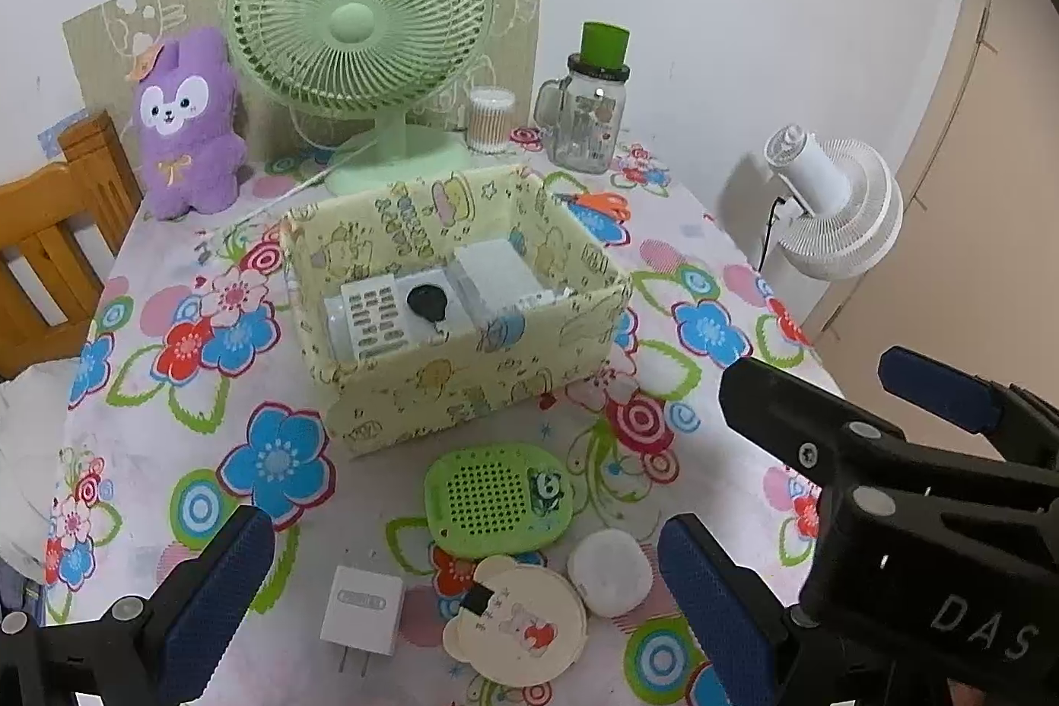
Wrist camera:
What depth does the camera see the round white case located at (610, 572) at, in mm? 245 millimetres
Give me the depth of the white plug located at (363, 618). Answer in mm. 222 millimetres
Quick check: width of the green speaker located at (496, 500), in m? 0.095 metres
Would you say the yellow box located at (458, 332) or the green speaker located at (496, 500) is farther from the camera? The green speaker
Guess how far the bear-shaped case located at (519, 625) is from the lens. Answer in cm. 23.6 centimetres
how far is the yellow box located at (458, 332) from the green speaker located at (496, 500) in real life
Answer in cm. 11.2 centimetres
